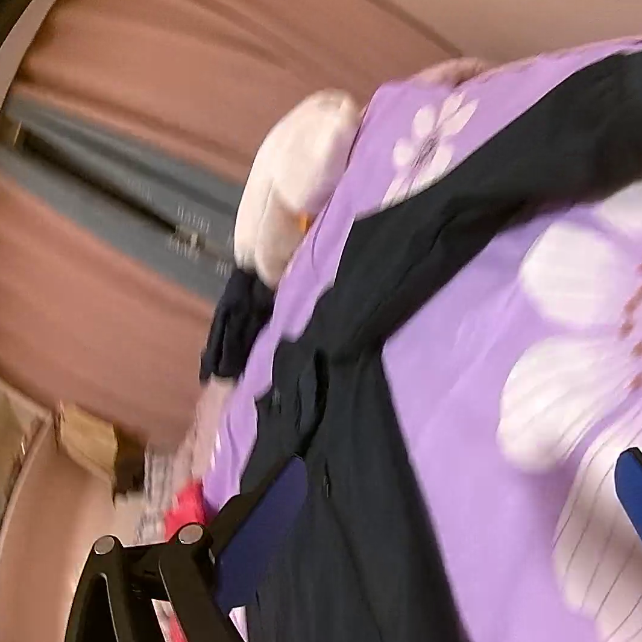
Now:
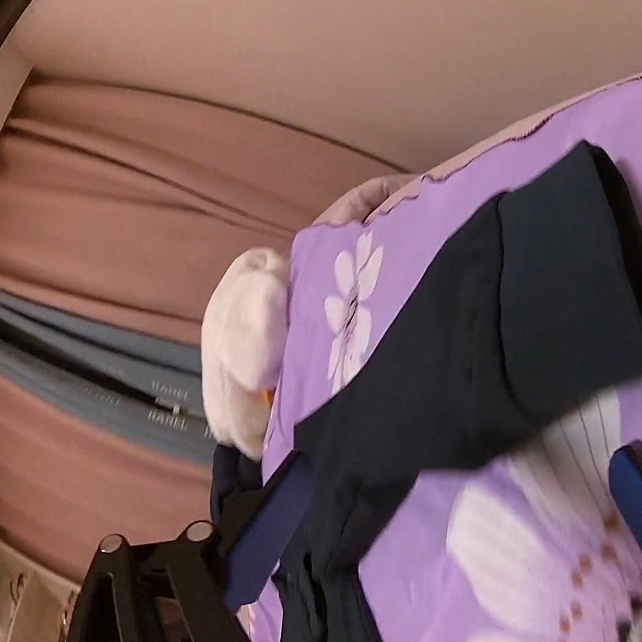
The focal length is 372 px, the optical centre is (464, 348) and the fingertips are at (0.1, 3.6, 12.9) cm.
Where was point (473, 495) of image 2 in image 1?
[556, 232]
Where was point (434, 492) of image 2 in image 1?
[507, 245]
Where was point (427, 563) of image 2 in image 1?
[488, 300]
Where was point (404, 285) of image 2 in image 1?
[508, 114]
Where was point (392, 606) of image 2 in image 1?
[422, 366]
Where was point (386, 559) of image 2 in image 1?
[427, 322]
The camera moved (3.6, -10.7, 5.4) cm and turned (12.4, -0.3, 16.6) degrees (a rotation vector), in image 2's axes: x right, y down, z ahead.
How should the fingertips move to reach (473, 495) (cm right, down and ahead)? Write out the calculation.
Match in image 1: (556, 232)
Lens distortion: too large to triangulate
Estimated depth: about 17.2 cm
Right of the camera: about 0.4 cm
Down from the camera: about 7.2 cm
From the fingertips = (right, down, depth) - fingertips = (0.4, 7.2, 17.2) - (0.1, 3.6, 12.9) = (0.3, 3.6, 4.3) cm
Would closing now pinch that exact spot? no
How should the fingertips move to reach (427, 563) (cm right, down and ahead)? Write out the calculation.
Match in image 1: (488, 300)
Lens distortion: too large to triangulate
Estimated depth: about 19.4 cm
Right of the camera: about -2.2 cm
Down from the camera: about 12.9 cm
From the fingertips = (right, down, depth) - fingertips = (-2.2, 12.9, 19.4) - (0.1, 3.6, 12.9) = (-2.3, 9.3, 6.5) cm
Would closing now pinch that exact spot? no
